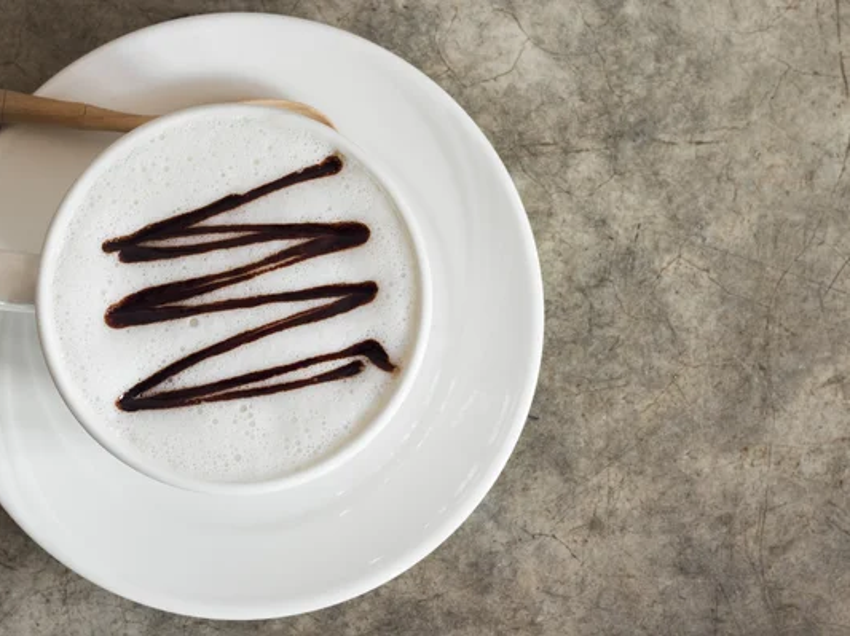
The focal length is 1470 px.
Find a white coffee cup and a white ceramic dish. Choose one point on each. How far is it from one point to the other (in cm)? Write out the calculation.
White coffee cup: pixel (35, 287), depth ≈ 34.0 cm
White ceramic dish: pixel (343, 498), depth ≈ 39.1 cm
Gap in the image plane ≈ 8.9 cm
Depth gap = 39.1 - 34.0 = 5.1 cm
Distance = √(gap in the image plane² + depth gap²) = √(8.9² + 5.1²) = 10.3 cm
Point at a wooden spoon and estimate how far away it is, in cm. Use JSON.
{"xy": [43, 107], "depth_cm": 36.8}
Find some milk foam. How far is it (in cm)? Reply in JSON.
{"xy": [153, 346], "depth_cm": 35.0}
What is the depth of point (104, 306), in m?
0.347
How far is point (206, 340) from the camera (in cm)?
35.2
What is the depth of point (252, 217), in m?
0.351
